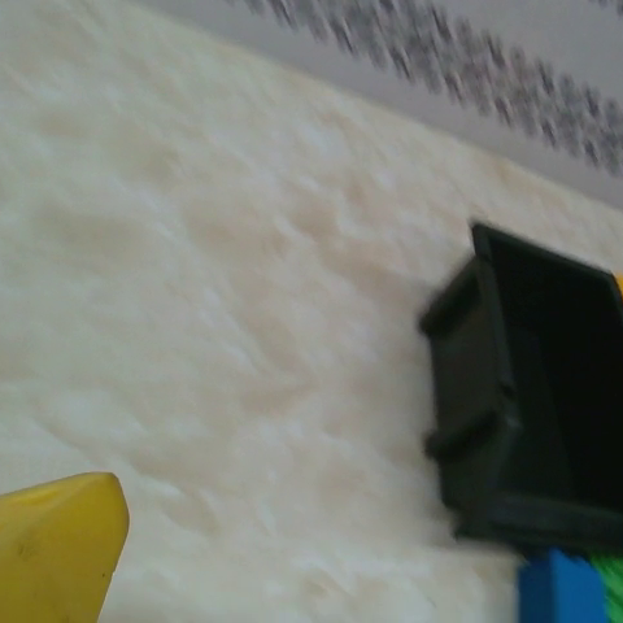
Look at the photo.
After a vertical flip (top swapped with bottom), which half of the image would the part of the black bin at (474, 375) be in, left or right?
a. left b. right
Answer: b
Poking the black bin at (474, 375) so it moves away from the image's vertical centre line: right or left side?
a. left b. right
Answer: a
